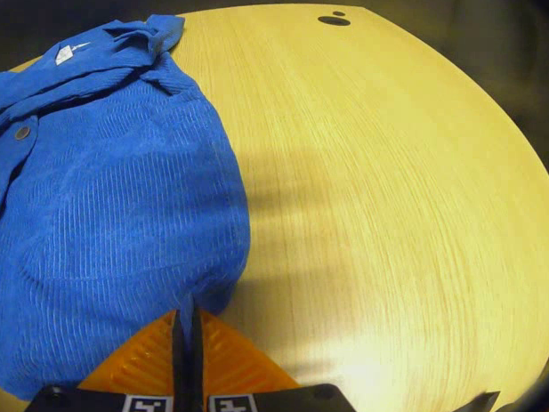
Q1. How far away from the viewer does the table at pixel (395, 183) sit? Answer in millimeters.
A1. roughly 193 millimeters

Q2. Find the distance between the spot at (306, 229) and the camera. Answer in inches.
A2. roughly 6.7 inches

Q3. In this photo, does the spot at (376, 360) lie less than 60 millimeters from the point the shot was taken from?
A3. no

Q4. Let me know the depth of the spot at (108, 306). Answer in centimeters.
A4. roughly 13.0 centimeters

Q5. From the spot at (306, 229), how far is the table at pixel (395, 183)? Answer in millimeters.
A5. roughly 80 millimeters

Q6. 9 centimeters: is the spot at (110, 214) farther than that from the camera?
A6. yes

